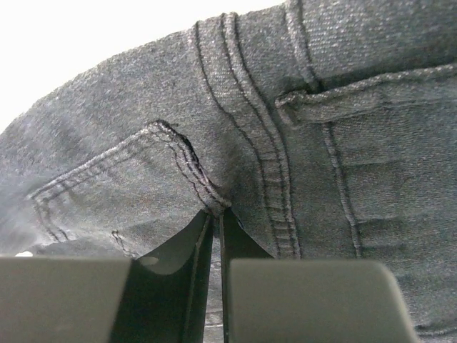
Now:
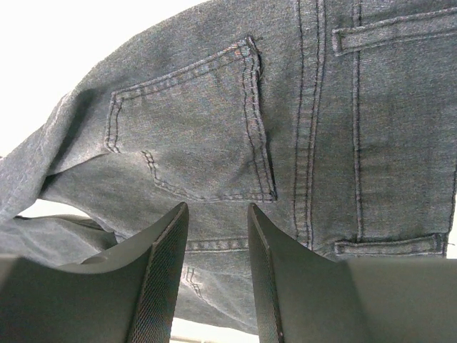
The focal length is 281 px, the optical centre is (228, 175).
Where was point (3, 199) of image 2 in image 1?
out of view
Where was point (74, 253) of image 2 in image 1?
hidden
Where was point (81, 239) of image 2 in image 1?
hidden
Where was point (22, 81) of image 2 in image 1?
out of view
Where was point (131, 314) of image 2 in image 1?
on the gripper
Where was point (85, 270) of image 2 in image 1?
on the gripper
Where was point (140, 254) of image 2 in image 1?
on the gripper
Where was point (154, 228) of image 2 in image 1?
on the gripper
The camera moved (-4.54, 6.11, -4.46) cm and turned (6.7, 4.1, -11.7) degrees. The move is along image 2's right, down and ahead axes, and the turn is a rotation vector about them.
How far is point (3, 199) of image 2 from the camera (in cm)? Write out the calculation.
Match in image 1: out of view, so can't triangulate
Estimated depth ≈ 31.2 cm
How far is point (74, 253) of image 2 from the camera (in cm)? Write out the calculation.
Match in image 1: hidden, so can't triangulate
Estimated depth ≈ 35.2 cm
